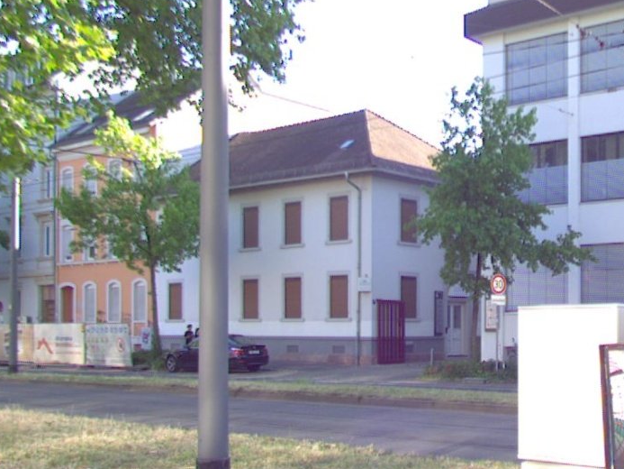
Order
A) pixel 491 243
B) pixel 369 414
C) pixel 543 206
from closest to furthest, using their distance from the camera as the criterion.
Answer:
pixel 369 414
pixel 491 243
pixel 543 206

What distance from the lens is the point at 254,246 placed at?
42.4m

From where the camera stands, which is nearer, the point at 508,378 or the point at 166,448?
the point at 166,448

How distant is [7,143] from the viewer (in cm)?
964

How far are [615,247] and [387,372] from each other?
33.3 ft

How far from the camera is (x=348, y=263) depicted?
125 ft

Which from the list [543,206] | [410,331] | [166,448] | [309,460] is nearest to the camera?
[309,460]

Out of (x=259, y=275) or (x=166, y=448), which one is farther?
(x=259, y=275)

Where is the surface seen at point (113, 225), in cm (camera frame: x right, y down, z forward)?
(-807, -28, 4016)

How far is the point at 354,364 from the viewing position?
37209mm

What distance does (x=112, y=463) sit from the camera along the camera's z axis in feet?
28.7

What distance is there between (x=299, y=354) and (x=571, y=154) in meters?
15.3

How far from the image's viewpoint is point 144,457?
363 inches

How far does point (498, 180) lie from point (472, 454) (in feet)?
59.7

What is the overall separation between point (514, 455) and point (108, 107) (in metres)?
6.75

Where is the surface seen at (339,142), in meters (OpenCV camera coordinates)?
(1.37, -4.09, 42.44)

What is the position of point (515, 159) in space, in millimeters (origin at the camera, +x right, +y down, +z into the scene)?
(6699, -2461, 29267)

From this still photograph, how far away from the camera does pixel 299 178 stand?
3978cm

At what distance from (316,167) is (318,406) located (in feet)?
71.6

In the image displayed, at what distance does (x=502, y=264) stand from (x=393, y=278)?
10661 mm

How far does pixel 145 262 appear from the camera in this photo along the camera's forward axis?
131 feet

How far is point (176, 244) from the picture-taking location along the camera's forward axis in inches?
1525

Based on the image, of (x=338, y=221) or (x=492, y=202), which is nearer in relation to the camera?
(x=492, y=202)
